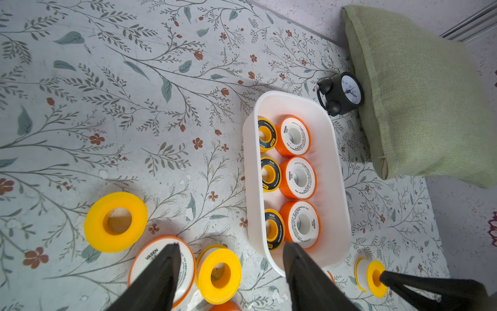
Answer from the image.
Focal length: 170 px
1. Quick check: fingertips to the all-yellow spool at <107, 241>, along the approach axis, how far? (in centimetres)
That'd be 6.2 centimetres.
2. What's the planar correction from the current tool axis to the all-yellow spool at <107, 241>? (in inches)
Shift 5.3 inches to the left and 2.8 inches down.
